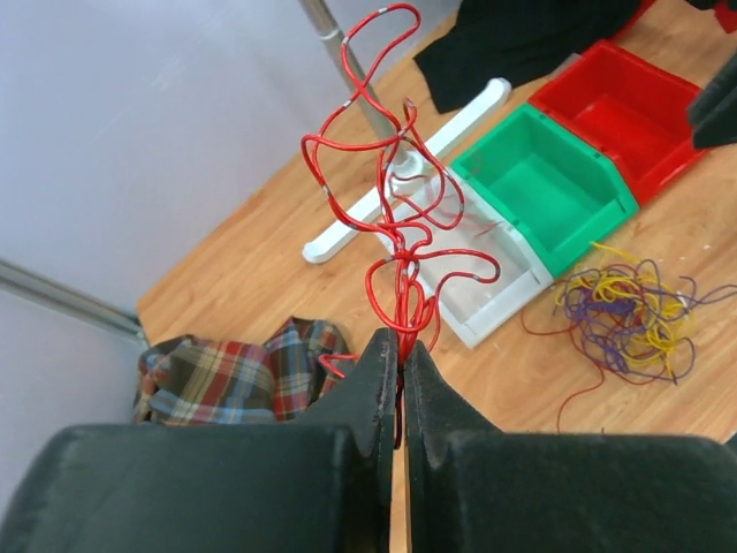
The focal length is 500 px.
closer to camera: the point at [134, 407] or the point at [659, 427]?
The point at [659, 427]
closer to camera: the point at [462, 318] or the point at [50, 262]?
The point at [462, 318]
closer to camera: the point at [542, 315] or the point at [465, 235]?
The point at [542, 315]
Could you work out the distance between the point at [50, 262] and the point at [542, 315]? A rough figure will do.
About 69 centimeters
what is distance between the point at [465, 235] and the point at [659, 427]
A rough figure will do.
About 31 centimeters
